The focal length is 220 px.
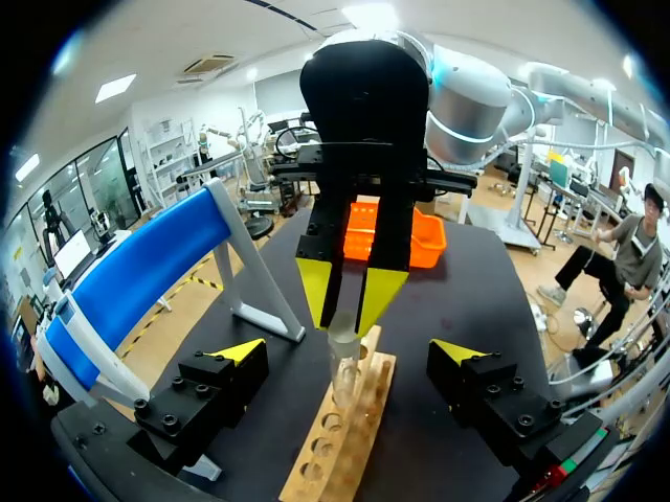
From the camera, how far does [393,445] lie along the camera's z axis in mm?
212

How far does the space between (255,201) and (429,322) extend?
103.98 inches

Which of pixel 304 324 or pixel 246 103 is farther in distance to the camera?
pixel 246 103

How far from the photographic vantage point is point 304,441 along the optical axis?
0.724 ft

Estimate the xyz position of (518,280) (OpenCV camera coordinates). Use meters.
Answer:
(0.428, 0.047, 0.428)

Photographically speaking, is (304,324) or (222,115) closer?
(304,324)

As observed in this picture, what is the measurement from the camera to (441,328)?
356 millimetres

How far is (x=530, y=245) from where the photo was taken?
1.640 metres

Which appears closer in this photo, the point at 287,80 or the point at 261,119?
the point at 261,119

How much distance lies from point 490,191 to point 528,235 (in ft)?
5.497

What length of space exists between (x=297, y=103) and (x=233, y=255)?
4646 millimetres

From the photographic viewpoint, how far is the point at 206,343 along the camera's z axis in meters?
0.345

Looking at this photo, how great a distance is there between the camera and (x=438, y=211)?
2.502 meters

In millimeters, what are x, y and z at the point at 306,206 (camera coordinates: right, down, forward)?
(-484, -679, 2635)

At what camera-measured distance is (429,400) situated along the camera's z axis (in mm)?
258

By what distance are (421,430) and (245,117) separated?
3.276 meters

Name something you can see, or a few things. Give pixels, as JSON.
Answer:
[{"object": "tube", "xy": [343, 368]}]

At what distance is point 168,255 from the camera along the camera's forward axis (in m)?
0.172
